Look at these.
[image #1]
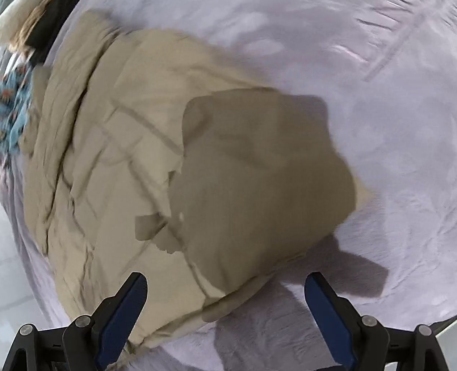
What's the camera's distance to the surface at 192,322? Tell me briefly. The depth of the surface at 192,322 is 15.3 cm.
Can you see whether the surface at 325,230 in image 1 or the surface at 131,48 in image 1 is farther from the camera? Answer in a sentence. Given the surface at 325,230 in image 1 and the surface at 131,48 in image 1, the farther one from the lens is the surface at 131,48 in image 1.
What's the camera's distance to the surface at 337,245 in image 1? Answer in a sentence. The estimated depth of the surface at 337,245 in image 1 from the camera is 11.2 cm.
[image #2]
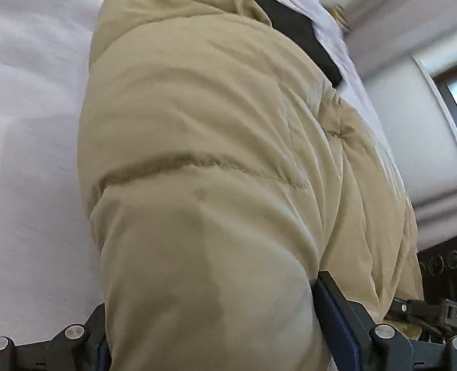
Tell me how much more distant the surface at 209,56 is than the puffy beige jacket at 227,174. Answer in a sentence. The camera's distance to the surface at 209,56 is greater than its distance to the puffy beige jacket at 227,174 by 2.0 cm.
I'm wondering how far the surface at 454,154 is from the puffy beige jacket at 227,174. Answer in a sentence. The distance from the puffy beige jacket at 227,174 to the surface at 454,154 is 155.7 cm.
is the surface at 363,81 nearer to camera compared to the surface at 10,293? No.
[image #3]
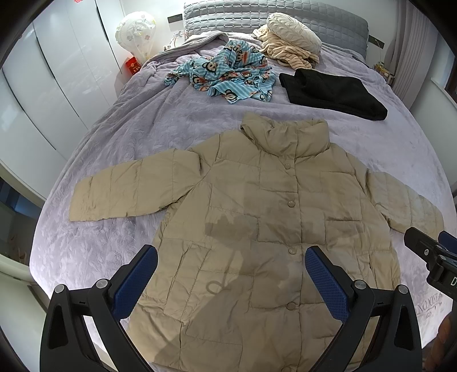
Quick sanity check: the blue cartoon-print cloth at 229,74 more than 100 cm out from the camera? No.
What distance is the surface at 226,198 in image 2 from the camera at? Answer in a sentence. The estimated depth of the surface at 226,198 in image 2 from the camera is 8.6 cm.
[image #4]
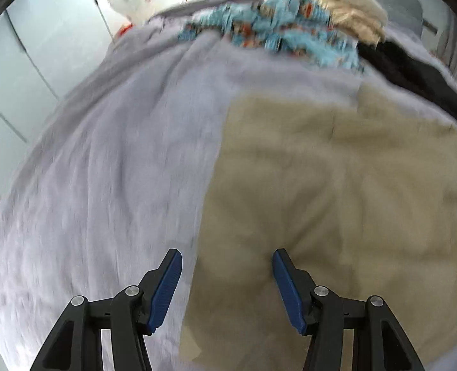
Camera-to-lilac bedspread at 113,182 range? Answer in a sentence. From the lens, the lilac bedspread at 113,182 is about 21.7 cm away.
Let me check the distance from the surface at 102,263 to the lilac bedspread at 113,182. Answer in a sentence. The segment joining the surface at 102,263 and the lilac bedspread at 113,182 has a length of 10.0 cm.
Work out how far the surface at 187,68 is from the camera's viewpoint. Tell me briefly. The surface at 187,68 is at a depth of 35.4 cm.
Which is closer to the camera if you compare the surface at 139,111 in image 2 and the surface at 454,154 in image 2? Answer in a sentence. Between the surface at 454,154 in image 2 and the surface at 139,111 in image 2, the nearer to the camera turns out to be the surface at 139,111 in image 2.
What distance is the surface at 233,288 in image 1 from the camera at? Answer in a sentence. The surface at 233,288 in image 1 appears at a camera distance of 13.6 cm.
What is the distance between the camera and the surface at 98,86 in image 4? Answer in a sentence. The surface at 98,86 in image 4 sits 33.8 cm from the camera.
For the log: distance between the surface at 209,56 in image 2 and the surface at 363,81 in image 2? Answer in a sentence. In the real scene, the surface at 209,56 in image 2 and the surface at 363,81 in image 2 are separated by 184.5 cm, point to point.
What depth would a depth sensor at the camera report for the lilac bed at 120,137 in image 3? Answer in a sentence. The camera depth at the lilac bed at 120,137 in image 3 is 50.6 cm.
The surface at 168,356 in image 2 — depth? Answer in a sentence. The estimated depth of the surface at 168,356 in image 2 from the camera is 7.0 cm.
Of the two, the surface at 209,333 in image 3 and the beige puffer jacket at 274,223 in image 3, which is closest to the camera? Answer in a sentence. For the surface at 209,333 in image 3 versus the beige puffer jacket at 274,223 in image 3, closer to the camera is the surface at 209,333 in image 3.
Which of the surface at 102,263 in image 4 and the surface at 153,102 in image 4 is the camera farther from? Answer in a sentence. Out of the surface at 102,263 in image 4 and the surface at 153,102 in image 4, the one further from the camera is the surface at 153,102 in image 4.
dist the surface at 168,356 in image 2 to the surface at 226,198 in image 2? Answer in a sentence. Measured point to point, the surface at 168,356 in image 2 and the surface at 226,198 in image 2 are 5.2 cm apart.
